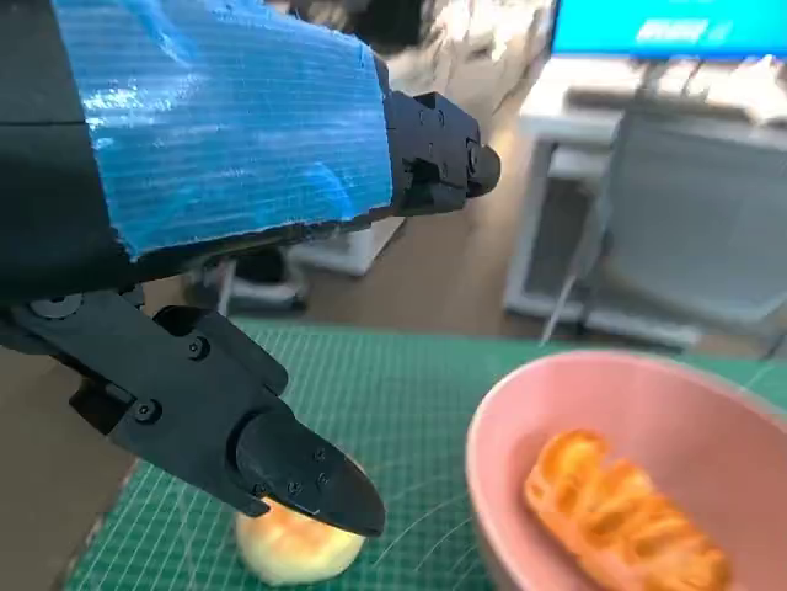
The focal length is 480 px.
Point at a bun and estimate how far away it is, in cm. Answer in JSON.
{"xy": [296, 547], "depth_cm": 26.1}
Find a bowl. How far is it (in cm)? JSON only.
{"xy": [615, 408], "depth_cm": 32.3}
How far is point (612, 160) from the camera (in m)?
0.95
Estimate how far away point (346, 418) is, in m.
0.39
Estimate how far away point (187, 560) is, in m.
0.28
